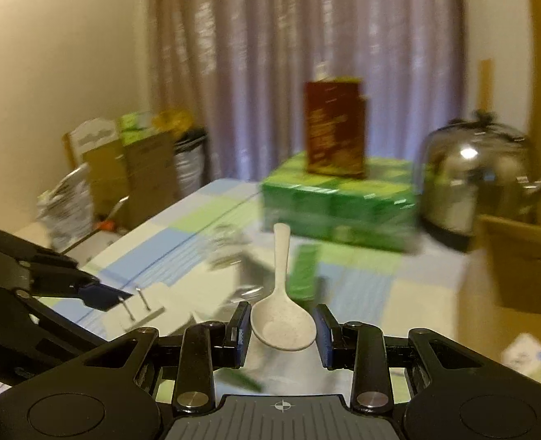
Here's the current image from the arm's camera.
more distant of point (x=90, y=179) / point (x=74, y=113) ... point (x=74, y=113)
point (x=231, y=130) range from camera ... 1646 mm
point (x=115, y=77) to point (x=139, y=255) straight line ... 1670 mm
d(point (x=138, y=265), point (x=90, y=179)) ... 914 mm
